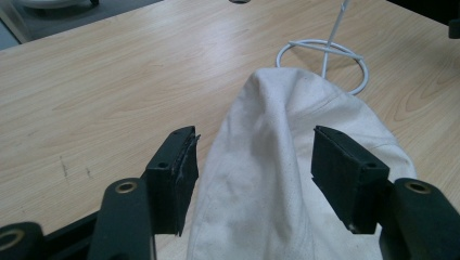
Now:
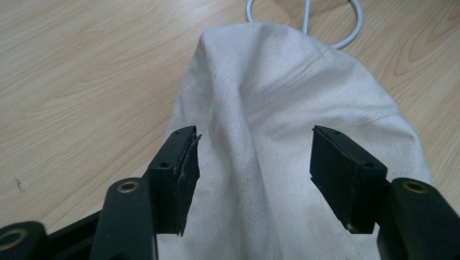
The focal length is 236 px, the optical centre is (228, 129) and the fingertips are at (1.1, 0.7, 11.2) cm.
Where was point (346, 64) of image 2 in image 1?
[356, 104]
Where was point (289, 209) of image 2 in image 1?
[308, 212]
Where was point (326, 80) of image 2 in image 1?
[340, 114]
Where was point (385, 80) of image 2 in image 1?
[387, 123]
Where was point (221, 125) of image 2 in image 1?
[271, 129]
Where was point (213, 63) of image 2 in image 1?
[266, 90]
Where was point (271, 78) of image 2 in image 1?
[301, 107]
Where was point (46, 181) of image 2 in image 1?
[110, 172]
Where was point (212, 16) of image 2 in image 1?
[249, 63]
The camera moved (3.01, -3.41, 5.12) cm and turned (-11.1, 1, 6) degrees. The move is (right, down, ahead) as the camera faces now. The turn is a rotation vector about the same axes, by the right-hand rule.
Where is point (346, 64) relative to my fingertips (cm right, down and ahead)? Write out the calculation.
Same point in image 1: (356, 104)
Lens distortion: small
Without the rotation = (356, 104) rotated by (11.1, -1, -6) degrees = (351, 43)
Parallax in y = 43 - 64 = -21 px
Pixels from centre = 43 - 129 = -86 px
Depth = (focal length · move down - pixels from centre · move ahead) / parallax = (236 · (-3.41) - (-86) · 5.12) / (-21) = (-804.76 - (-440.32)) / (-21) = -364.44 / (-21) = 17.4 cm
Right of the camera = (x - centre x) · depth / focal length = (346 - 228) · 17.4 / 236 = 8.7 cm
Down from the camera = (y - centre y) · depth / focal length = (64 - 129) · 17.4 / 236 = -4.8 cm
From the fingertips = (right, down, depth) - fingertips = (8.7, -4.8, 17.4) - (1.1, 0.7, 11.2) = (7.6, -5.5, 6.2) cm
Between the fingers? no
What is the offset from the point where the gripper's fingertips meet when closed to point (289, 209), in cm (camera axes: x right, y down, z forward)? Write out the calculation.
Same point in image 1: (308, 212)
Lens distortion: small
Without the rotation = (308, 212) rotated by (11.1, -1, -6) degrees = (306, 155)
Parallax in y = 155 - 209 = -54 px
Pixels from centre = 155 - 129 = 26 px
Depth = (focal length · move down - pixels from centre · move ahead) / parallax = (236 · (-3.41) - 26 · 5.12) / (-54) = (-804.76 - 133.12) / (-54) = -937.88 / (-54) = 17.4 cm
Right of the camera = (x - centre x) · depth / focal length = (289 - 228) · 17.4 / 236 = 4.5 cm
Down from the camera = (y - centre y) · depth / focal length = (209 - 129) · 17.4 / 236 = 5.9 cm
From the fingertips = (right, down, depth) - fingertips = (4.5, 5.9, 17.4) - (1.1, 0.7, 11.2) = (3.4, 5.2, 6.2) cm
Between the fingers? no
